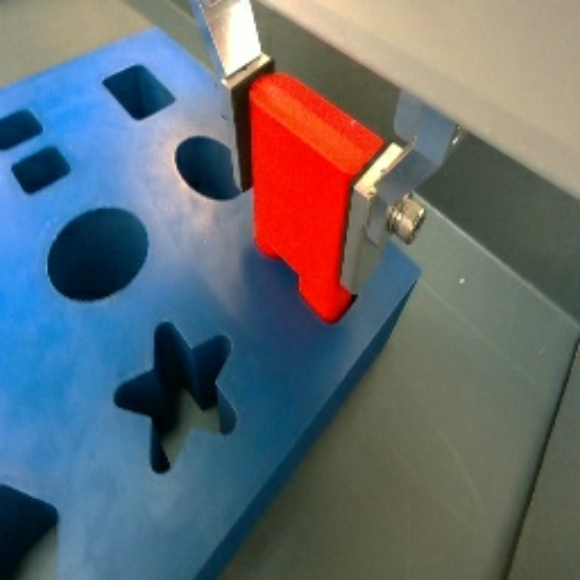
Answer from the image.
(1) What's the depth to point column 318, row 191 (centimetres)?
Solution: about 11.7 cm
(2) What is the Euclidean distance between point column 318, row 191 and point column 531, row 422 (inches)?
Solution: about 6.6 in
